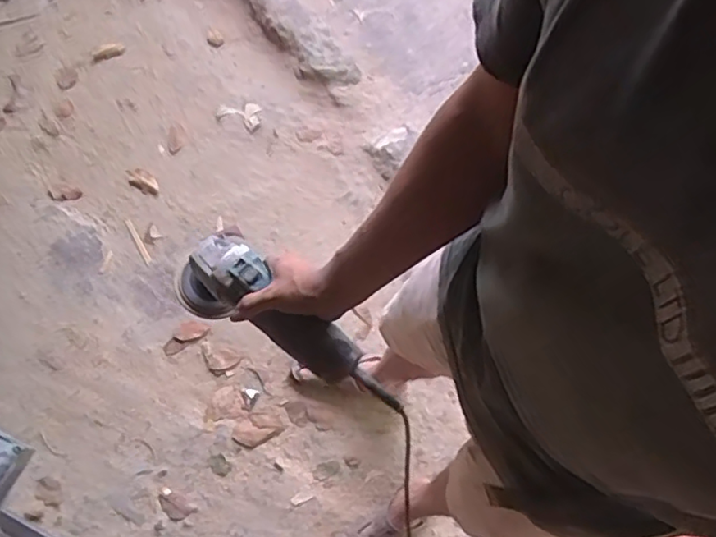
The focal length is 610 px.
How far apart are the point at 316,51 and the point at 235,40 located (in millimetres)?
255

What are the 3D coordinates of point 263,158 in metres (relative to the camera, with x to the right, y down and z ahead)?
(-0.263, -0.296, 1.683)

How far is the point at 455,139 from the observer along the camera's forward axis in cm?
51.3

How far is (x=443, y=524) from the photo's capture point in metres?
1.406

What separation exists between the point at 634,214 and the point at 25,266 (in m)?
1.574

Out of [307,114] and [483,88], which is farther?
[307,114]

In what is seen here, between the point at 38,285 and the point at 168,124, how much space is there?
1.851 feet

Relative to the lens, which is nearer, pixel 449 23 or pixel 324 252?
pixel 324 252

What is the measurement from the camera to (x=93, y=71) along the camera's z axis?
1.695 metres

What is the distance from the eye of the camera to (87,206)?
5.225 ft

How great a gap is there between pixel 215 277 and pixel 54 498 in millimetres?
972

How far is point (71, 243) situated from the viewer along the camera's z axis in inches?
60.66

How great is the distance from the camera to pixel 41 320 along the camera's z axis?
1467 millimetres

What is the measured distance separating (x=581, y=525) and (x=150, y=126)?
59.25 inches

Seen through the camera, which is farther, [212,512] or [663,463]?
[212,512]

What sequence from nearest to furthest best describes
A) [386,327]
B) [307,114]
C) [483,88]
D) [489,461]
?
[483,88]
[489,461]
[386,327]
[307,114]

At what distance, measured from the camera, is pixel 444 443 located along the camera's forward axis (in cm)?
146.5

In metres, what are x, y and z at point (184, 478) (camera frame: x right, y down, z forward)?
(-0.411, 0.494, 1.373)

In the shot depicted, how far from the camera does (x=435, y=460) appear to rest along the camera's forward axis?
1.447 meters

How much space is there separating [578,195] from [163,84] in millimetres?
1635

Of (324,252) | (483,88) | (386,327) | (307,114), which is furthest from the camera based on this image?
(307,114)

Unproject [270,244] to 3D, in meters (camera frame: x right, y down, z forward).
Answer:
(-0.233, -0.061, 1.589)

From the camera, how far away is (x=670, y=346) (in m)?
0.271
